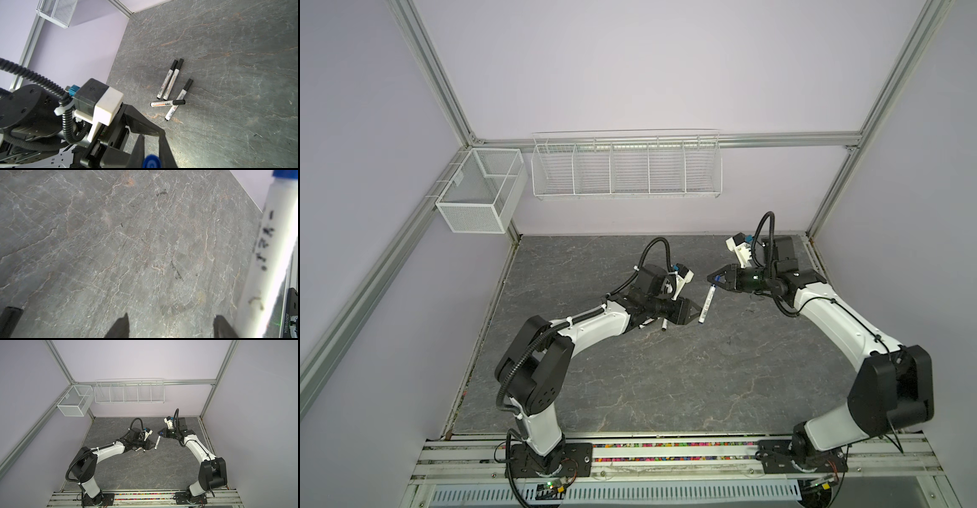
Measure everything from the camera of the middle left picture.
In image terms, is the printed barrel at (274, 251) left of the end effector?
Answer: no
